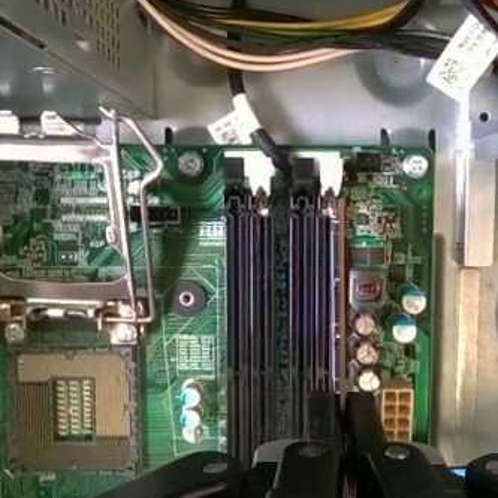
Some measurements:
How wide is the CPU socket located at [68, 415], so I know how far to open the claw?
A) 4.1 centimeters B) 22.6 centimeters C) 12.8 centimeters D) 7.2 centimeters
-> A
